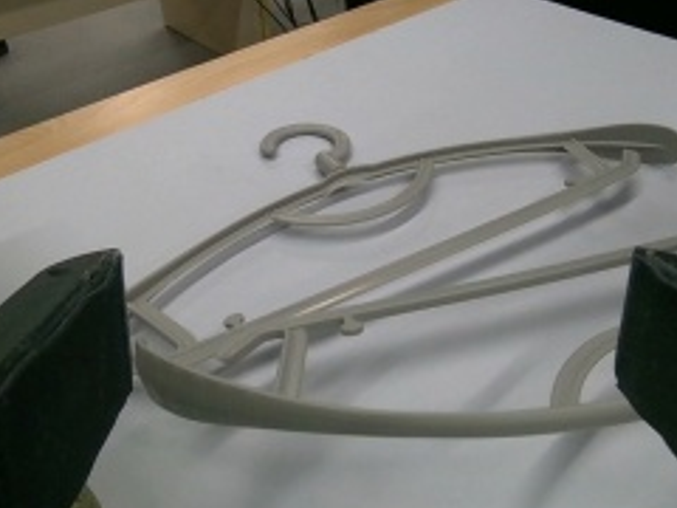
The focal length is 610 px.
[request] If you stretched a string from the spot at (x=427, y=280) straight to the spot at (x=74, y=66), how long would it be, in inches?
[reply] About 72.2 in
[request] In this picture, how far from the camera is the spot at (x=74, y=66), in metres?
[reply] About 1.842 m
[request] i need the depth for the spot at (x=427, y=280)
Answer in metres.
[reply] About 0.342 m
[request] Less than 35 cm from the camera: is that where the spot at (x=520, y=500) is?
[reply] Yes
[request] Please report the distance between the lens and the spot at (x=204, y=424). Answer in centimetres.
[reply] About 27.1 cm
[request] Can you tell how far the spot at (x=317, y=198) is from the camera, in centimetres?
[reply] About 39.3 cm
